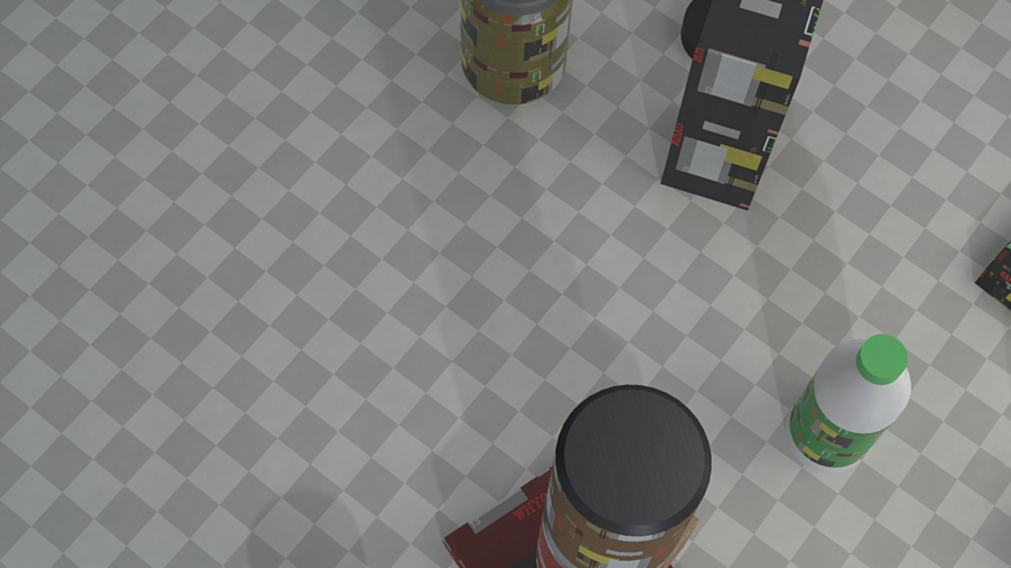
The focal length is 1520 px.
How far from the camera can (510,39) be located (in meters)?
1.111

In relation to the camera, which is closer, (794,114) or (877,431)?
(877,431)

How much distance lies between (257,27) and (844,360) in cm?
55.3

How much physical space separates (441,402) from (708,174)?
265 mm

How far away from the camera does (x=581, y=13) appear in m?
1.242

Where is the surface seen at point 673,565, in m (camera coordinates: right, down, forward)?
(0.119, 0.199, 1.071)

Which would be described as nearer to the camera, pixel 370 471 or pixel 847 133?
pixel 370 471

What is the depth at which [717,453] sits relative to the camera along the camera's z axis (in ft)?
3.617

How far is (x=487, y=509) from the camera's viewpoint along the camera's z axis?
3.502 ft

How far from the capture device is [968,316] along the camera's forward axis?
3.763ft

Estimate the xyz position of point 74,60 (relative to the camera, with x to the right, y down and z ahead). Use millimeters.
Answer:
(-346, -180, 1216)

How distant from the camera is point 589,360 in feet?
3.699

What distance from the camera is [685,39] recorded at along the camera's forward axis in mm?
1221

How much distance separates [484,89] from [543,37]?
92 millimetres

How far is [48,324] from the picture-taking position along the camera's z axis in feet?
3.708

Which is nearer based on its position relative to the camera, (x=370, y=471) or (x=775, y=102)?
(x=775, y=102)

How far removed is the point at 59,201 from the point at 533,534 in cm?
44.8
